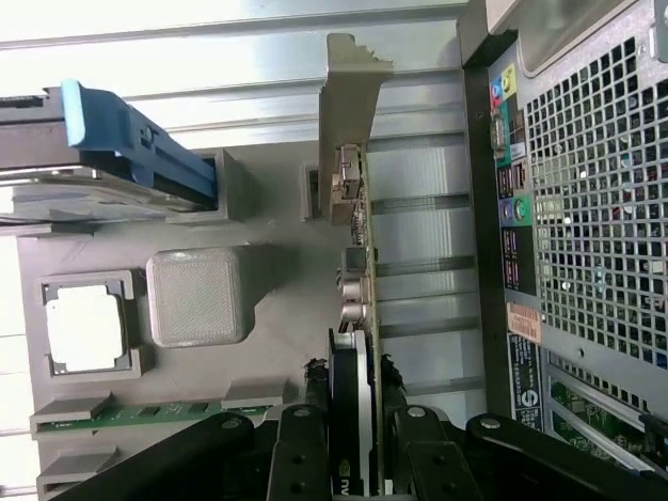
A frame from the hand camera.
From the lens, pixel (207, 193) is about 0.215m away.
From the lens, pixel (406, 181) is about 0.270m away.
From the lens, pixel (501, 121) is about 0.238m away.
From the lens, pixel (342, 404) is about 0.120m away.
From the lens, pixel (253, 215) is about 0.261m away.
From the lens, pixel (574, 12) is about 0.191m away.
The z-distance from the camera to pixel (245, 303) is 0.126m.
